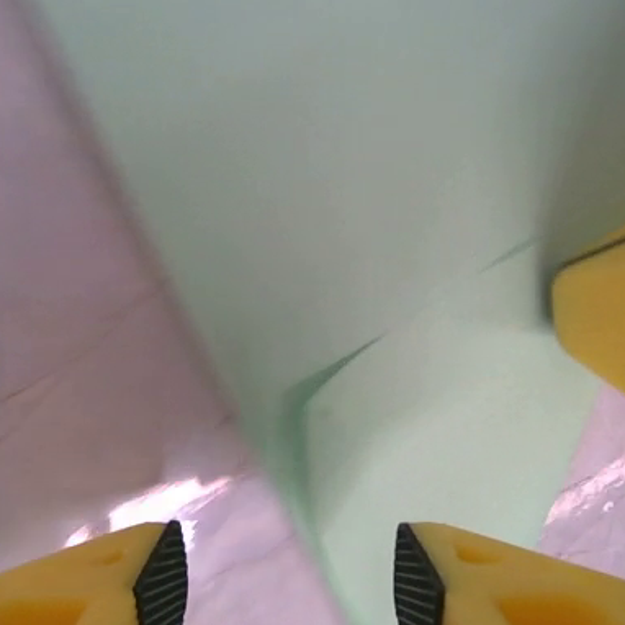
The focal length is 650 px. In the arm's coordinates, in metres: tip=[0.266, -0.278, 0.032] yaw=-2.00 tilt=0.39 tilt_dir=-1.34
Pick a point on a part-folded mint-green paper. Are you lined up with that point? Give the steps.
Part-folded mint-green paper: pixel (367, 121)
Where the gripper would land: (251, 489)
Gap right in the image ≈ 0.020 m
Gap up in the image ≈ 0.062 m
Image right, in the arm's axes = (cos(yaw), sin(yaw)) = (cos(-2.00), sin(-2.00)) = (-0.416, -0.909)
Image up, in the arm's axes = (-sin(yaw), cos(yaw)) = (0.909, -0.416)
Move = gap right × image right + gap up × image up = 0.020 × (-0.416, -0.909) + 0.062 × (0.909, -0.416) = (0.048, -0.044) m
Goal = tip + move = (0.266, -0.278) + (0.048, -0.044) = (0.314, -0.322) m
Distance to move = √(0.048² + (-0.044)²) = 0.065 m
Lined up (within 0.02 m)? 0.065 ≥ 0.02, so no
